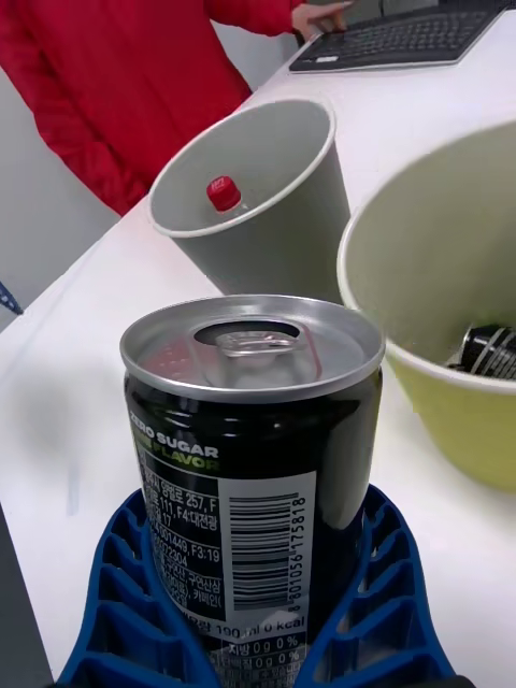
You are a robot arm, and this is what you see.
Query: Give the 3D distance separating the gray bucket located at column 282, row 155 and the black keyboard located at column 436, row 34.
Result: around 59 centimetres
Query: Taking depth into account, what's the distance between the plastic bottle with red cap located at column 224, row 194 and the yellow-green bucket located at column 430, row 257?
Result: around 21 centimetres
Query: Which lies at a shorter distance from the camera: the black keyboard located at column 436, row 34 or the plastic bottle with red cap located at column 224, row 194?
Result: the plastic bottle with red cap
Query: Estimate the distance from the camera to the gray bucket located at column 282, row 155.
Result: around 49 centimetres
